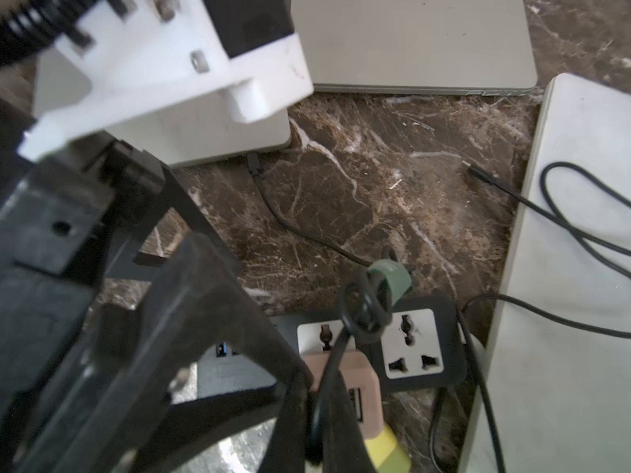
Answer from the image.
Length of the straight line joining the spot at pixel (19, 51) and the spot at pixel (500, 352)?
[A] 533 mm
[B] 252 mm
[B]
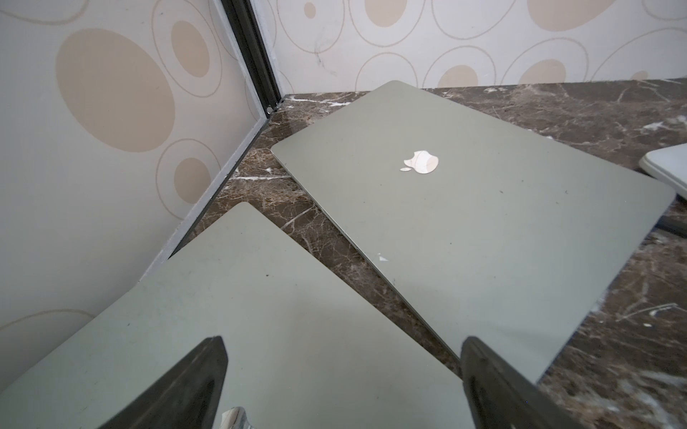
Length of the straight line joining the spot at pixel (121, 118) and the spot at pixel (457, 345)?
[A] 351 mm
[B] 200 mm
[A]
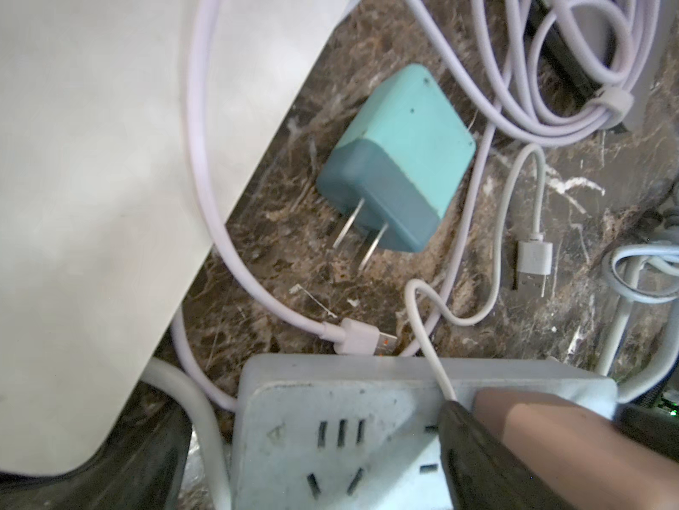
Length of the straight line joining the spot at pixel (461, 248) and the spot at pixel (513, 311)?
[A] 37 mm
[B] 21 mm
[C] 63 mm
[D] 109 mm
[C]
